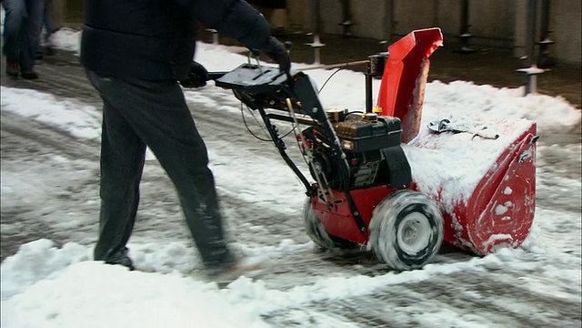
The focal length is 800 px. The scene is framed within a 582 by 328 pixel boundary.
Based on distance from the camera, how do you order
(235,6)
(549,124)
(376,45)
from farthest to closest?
(376,45) > (549,124) > (235,6)

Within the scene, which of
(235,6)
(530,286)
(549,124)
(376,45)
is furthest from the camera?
(376,45)

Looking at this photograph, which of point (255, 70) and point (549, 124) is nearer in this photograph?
point (255, 70)

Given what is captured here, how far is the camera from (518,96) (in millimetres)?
8539

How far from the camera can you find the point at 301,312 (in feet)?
12.5

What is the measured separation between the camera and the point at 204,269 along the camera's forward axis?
402cm

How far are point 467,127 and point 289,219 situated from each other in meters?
1.41

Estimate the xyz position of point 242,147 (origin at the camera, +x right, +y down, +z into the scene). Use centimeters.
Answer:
(-45, -16, 741)

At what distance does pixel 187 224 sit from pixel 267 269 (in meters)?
0.68

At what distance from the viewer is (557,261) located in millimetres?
4520

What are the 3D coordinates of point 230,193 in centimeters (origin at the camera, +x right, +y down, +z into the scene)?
(-46, 23, 611)

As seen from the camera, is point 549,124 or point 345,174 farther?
point 549,124

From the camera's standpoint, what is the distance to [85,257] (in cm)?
471

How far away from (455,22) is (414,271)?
7.59m

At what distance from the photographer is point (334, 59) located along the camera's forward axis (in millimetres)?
11125

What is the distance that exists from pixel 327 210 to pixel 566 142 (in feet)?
11.7

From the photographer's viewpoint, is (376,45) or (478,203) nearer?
(478,203)

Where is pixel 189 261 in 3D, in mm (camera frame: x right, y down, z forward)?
(-585, 564, 4598)

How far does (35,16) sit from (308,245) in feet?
24.0

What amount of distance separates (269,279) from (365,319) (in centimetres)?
71

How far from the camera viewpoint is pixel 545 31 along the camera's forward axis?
10.2 m

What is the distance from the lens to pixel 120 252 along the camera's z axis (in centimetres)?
428

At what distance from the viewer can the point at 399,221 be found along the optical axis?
417 cm
